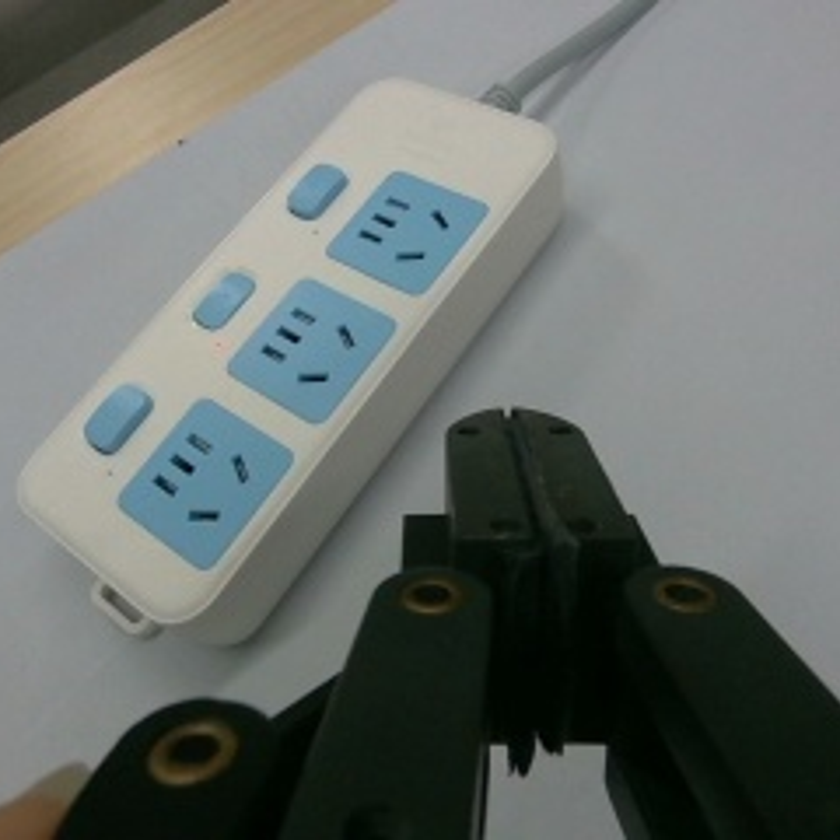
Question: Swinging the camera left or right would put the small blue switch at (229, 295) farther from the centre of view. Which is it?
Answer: right

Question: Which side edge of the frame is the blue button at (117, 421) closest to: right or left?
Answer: left

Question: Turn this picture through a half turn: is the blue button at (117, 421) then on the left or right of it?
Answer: right

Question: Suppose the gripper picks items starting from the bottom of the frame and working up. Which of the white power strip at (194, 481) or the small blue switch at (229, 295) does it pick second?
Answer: the small blue switch

